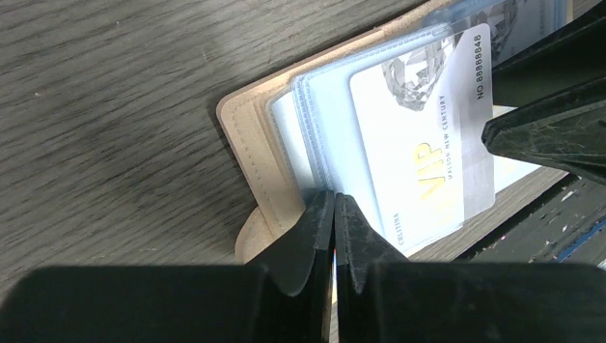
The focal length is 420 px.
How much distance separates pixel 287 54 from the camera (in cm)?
12.6

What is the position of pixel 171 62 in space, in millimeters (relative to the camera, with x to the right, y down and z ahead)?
(-35, -29, 113)

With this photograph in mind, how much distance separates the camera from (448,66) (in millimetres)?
143

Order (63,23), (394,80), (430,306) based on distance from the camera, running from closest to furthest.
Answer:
(430,306) < (63,23) < (394,80)

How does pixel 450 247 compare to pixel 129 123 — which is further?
pixel 450 247

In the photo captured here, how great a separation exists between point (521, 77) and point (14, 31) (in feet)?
0.503

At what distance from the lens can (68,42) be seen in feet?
0.332

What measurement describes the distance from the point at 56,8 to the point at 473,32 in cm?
12.7

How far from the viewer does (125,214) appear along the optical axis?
12.6 cm

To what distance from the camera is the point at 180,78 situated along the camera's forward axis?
0.379 feet

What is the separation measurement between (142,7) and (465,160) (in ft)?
0.420

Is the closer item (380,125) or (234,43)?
(234,43)

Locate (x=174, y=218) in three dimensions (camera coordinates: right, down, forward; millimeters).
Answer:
(-39, 14, 133)

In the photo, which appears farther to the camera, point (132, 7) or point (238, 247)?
point (238, 247)

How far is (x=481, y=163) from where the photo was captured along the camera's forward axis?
0.559 ft

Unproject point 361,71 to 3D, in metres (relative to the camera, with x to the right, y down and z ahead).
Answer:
(0.019, -0.032, 0.132)

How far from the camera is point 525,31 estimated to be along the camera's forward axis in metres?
0.155

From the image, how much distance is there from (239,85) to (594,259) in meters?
0.311

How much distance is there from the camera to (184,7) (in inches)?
4.26

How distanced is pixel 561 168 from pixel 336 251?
0.304 ft

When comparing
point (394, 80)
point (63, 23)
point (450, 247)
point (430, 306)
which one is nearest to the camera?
point (430, 306)

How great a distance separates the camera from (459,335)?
0.099 ft

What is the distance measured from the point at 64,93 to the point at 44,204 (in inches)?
1.20
